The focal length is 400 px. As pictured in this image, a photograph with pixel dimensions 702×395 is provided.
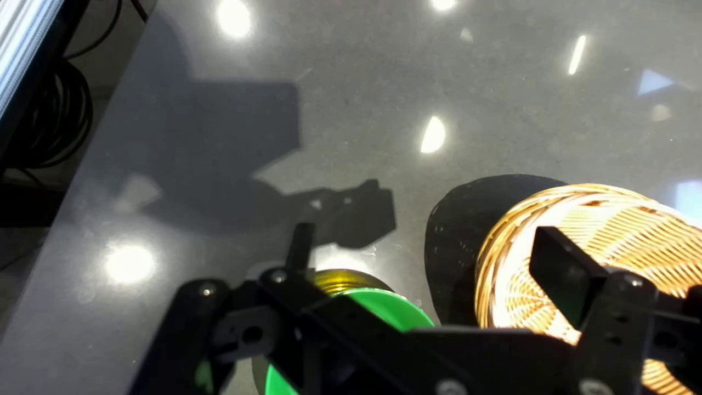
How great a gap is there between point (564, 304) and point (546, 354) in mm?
57

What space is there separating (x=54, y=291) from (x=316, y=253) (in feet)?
0.58

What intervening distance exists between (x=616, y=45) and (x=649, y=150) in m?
0.10

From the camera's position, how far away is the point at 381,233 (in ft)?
1.03

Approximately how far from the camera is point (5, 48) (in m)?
0.31

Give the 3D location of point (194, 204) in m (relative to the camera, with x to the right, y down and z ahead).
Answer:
(-0.114, 0.004, 0.289)

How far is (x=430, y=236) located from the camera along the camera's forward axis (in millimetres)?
320

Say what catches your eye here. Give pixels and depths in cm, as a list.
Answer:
- small green bowl [386, 307]: 28.7 cm
- wicker basket [592, 214]: 28.2 cm

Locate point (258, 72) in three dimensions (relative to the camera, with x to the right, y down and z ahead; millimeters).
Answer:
(-71, -95, 304)

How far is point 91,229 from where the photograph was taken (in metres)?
0.28

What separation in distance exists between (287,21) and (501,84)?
0.604ft

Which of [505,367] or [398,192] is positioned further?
[398,192]

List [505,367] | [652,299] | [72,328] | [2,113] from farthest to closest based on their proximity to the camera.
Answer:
[2,113], [72,328], [652,299], [505,367]

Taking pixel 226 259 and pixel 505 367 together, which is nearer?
pixel 505 367

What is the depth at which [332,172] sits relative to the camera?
1.015 feet

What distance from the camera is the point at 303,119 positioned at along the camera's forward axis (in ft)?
1.01

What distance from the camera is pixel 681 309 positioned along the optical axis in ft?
0.36

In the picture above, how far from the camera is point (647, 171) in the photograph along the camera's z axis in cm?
36.4
